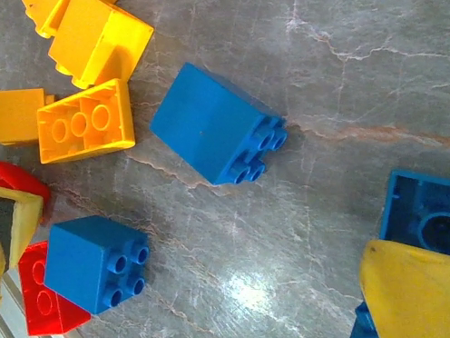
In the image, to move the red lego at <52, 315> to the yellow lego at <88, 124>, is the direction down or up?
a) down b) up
b)
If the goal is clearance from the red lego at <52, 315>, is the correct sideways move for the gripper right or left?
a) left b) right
b)
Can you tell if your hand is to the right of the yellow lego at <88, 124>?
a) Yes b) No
a)
